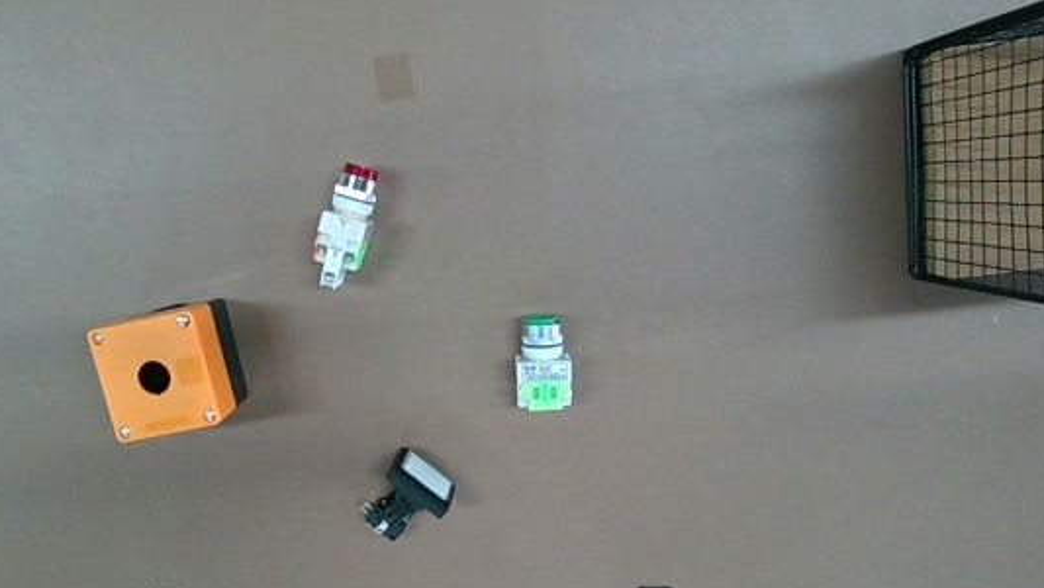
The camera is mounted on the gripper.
Width-wise, the orange box at (169,365) comes in at 90 millimetres.
From the look of it, the orange box at (169,365) is 484 millimetres from the camera.
